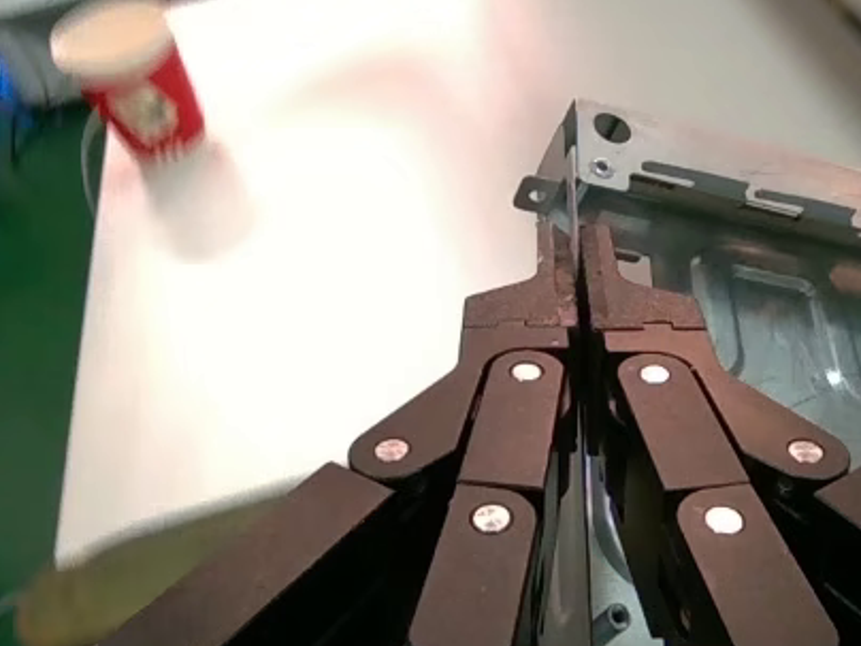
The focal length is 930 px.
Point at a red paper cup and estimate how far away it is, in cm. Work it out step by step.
Location: (114, 50)
Edges: (100, 1), (151, 159)
Size in pixels = √((151 − 100)² + (159 − 1)²) = 166 px
Actual size ≈ 12.2 cm
Depth = focal length × actual size ÷ size in pixels = 930 × 12.2 ÷ 166 = 68.3 cm
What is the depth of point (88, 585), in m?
0.434
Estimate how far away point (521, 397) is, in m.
0.110
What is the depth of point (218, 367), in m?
0.572
